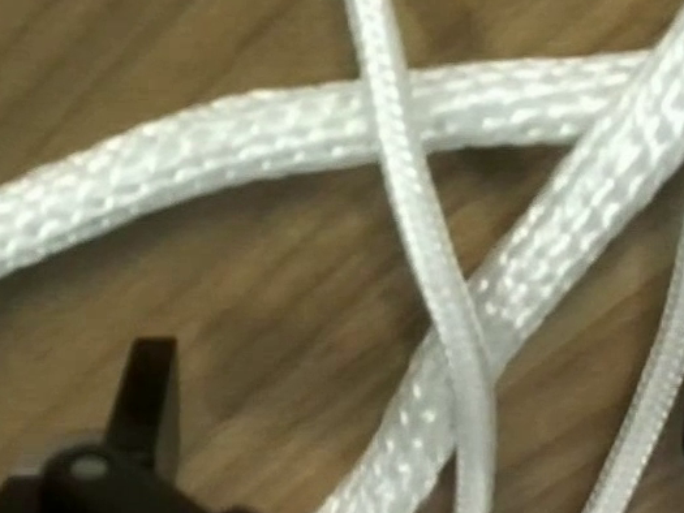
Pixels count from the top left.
The spot at pixel 184,358 appears at a camera distance of 172 mm.
The depth of the spot at pixel 407,206 is 151 mm.
The segment joining the spot at pixel 231,248 and the spot at pixel 259,469 has a length of 44 mm.
The photo places the spot at pixel 467,218 at a depth of 167 mm.
Looking through the camera, the spot at pixel 84,287 is about 167 mm away.
Relative to the camera, the spot at pixel 231,248 sits at a depth of 166 mm.
